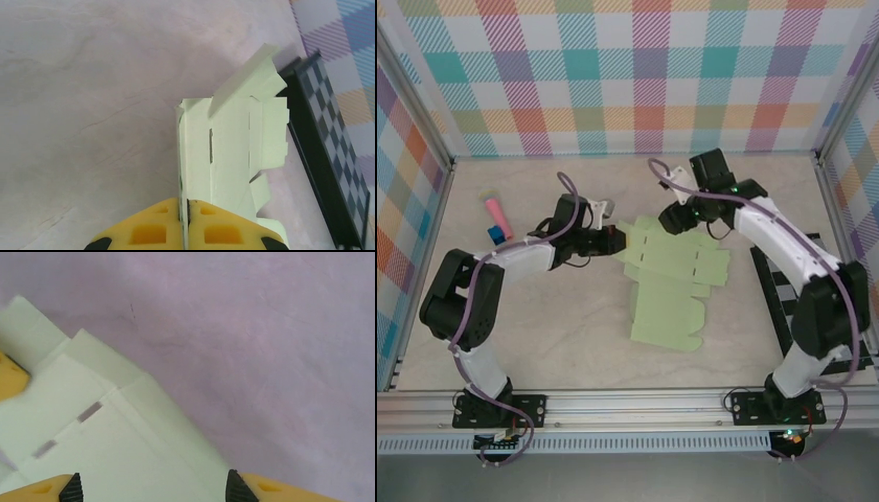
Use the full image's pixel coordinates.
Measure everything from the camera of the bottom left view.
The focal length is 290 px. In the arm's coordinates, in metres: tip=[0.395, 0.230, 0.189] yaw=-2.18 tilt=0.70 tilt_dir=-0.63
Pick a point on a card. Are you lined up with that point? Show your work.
Card: pixel (124, 453)
Where the gripper would land, going straight down: (151, 468)
Error right in the picture ≈ -0.019 m
Error up in the picture ≈ 0.011 m
Picture right, in the arm's axes = (cos(yaw), sin(yaw)) = (cos(-2.18), sin(-2.18)) = (-0.572, -0.820)
Picture up, in the arm's axes = (-sin(yaw), cos(yaw)) = (0.820, -0.572)
Move = error right * picture right + error up * picture up = -0.019 * (-0.572, -0.820) + 0.011 * (0.820, -0.572) = (0.020, 0.009) m
Goal = tip + move = (0.395, 0.230) + (0.020, 0.009) = (0.415, 0.239) m
Distance to move = sqrt(0.020^2 + 0.009^2) = 0.022 m
Lined up (within 0.02 m)? 0.022 >= 0.02, so no
